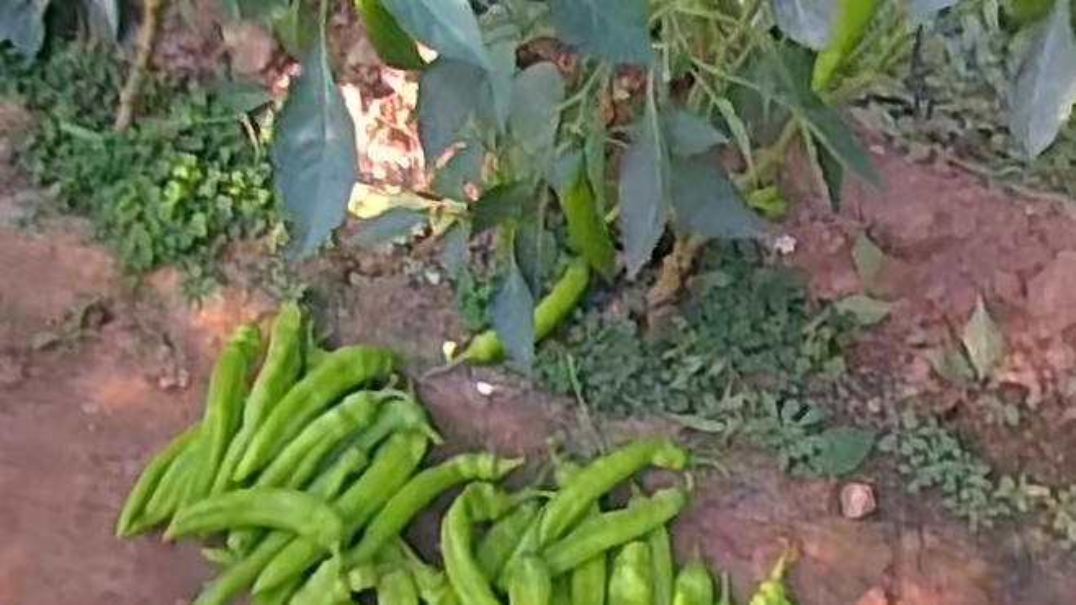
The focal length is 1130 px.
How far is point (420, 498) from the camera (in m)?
1.106
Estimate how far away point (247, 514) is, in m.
1.038
